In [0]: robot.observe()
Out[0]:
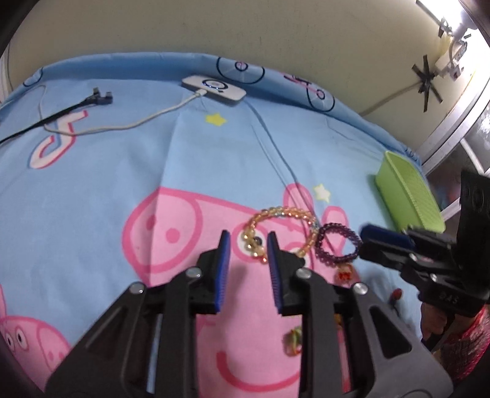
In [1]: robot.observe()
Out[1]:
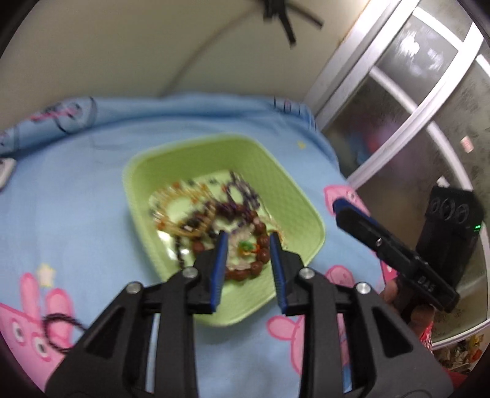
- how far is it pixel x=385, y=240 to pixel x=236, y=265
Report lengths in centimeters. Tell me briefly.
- Estimated: 13.7 centimeters.
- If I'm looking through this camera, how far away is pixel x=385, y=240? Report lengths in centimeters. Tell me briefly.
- About 10.9 centimeters from the camera.
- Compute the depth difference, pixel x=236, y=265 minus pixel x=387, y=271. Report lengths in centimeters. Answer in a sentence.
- My estimate is -10.7 centimeters.
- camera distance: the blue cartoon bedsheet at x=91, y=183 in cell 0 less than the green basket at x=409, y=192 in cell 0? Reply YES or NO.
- YES
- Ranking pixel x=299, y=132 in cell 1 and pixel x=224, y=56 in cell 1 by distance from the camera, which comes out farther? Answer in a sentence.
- Pixel x=299, y=132 in cell 1, it's more distant.
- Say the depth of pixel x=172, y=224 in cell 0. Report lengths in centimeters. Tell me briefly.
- 13.0 centimeters.
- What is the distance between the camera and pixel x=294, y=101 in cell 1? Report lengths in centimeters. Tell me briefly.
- Approximately 46.4 centimeters.
